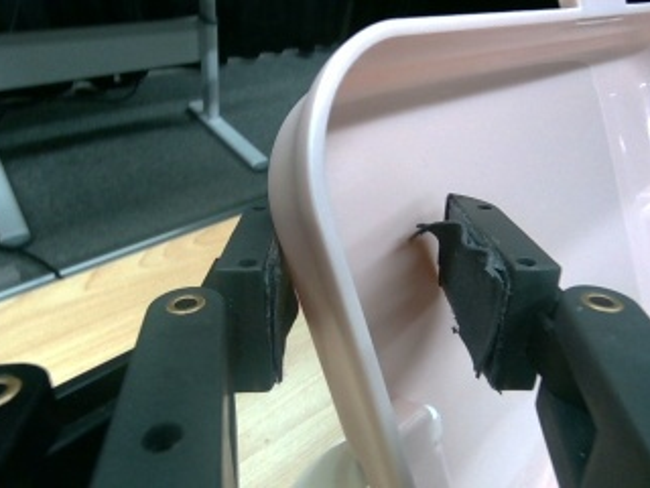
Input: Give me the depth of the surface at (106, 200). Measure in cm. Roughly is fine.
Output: 140 cm
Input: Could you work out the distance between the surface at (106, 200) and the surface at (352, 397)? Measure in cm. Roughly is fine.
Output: 149 cm
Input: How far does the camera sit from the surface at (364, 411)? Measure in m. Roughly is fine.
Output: 0.09 m
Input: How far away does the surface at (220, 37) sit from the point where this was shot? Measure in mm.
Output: 2113 mm
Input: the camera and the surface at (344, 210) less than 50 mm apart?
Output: no
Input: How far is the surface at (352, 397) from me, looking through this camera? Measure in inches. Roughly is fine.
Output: 3 in
